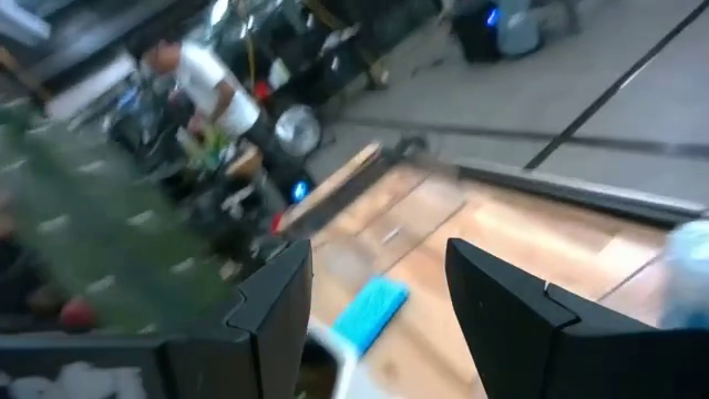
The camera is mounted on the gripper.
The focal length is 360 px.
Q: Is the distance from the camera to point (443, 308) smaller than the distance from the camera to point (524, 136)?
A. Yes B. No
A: A
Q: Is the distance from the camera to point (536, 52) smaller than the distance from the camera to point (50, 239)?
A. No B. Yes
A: A
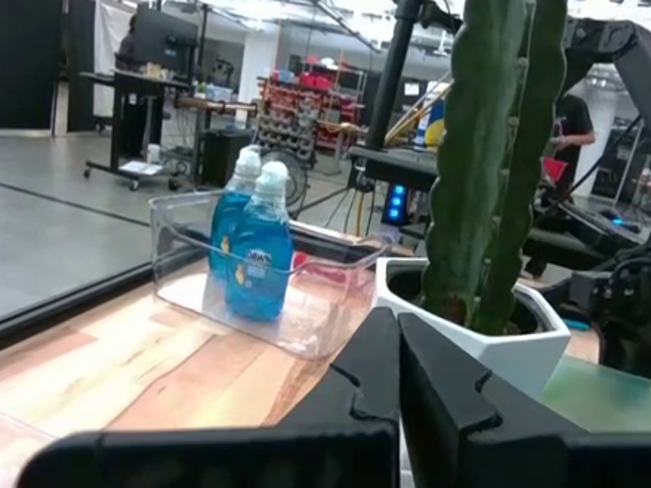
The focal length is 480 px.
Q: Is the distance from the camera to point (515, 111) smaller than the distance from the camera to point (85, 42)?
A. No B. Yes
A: B
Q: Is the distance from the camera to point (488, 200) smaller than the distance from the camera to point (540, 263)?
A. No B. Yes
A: B
